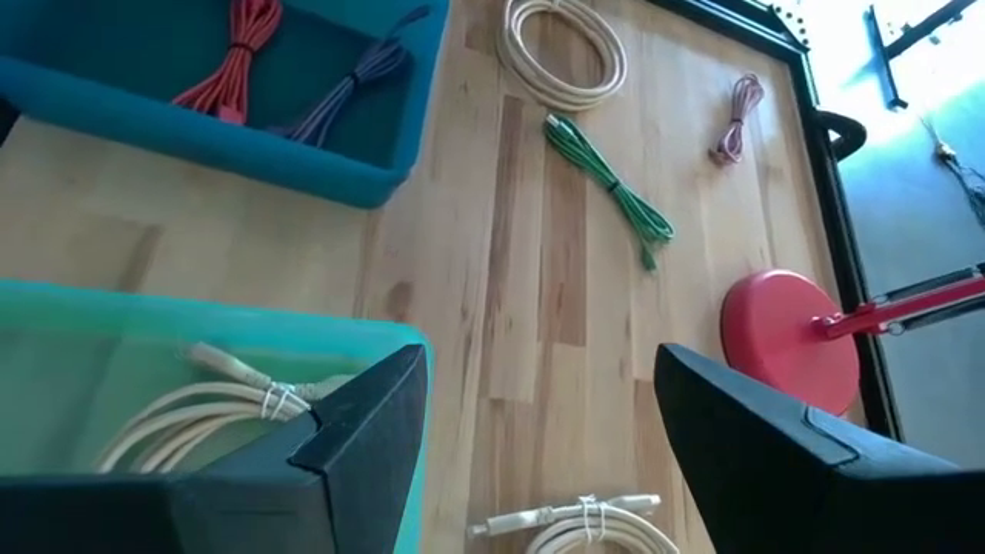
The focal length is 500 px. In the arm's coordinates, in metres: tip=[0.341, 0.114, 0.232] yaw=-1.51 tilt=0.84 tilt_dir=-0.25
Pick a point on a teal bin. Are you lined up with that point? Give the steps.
Teal bin: at (94, 343)
Going straight down, the gripper lands at: (397, 457)
Error right in the image ~ -0.177 m
Error up in the image ~ 0.054 m
Image right, in the arm's axes = (cos(yaw), sin(yaw)) = (cos(-1.51), sin(-1.51)) = (0.061, -0.998)
Image up, in the arm's axes = (-sin(yaw), cos(yaw)) = (0.998, 0.061)
Move = error right * image right + error up * image up = -0.177 * (0.061, -0.998) + 0.054 * (0.998, 0.061) = (0.043, 0.180) m
Target = tip + move = (0.341, 0.114) + (0.043, 0.180) = (0.384, 0.294) m
Length of the move = sqrt(0.043**2 + 0.180**2) = 0.185 m
Lined up (within 0.02 m)? 0.185 >= 0.02, so no
